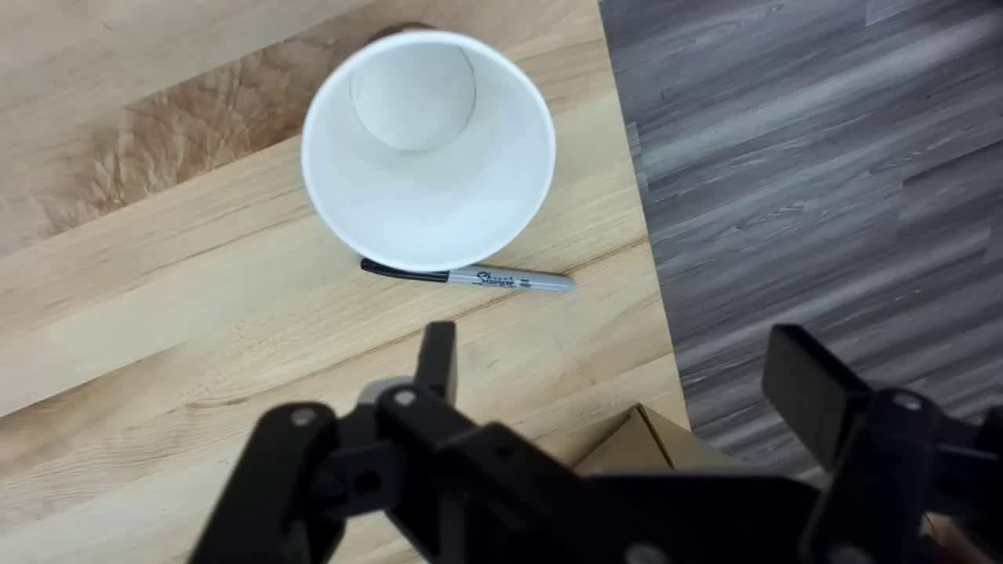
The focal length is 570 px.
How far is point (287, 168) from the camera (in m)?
0.300
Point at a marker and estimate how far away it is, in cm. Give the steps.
Location: (534, 283)
Endpoints: (360, 266), (575, 283)
Apparent size = √((575 − 360)² + (283 − 266)²) = 216 px
Physical size ≈ 13.6 cm
Distance = focal length × physical size / apparent size = 570 × 13.6 / 216 = 35.9 cm
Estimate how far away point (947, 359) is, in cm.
202.1
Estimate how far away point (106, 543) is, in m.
0.419
